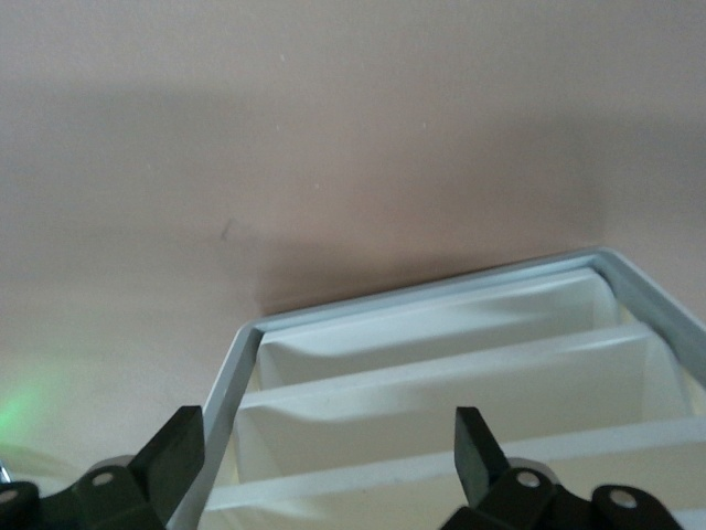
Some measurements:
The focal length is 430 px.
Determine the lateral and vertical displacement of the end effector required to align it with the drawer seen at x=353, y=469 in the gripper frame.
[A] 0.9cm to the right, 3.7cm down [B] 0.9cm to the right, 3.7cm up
A
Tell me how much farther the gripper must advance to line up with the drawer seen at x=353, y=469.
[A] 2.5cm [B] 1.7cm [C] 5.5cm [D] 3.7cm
D
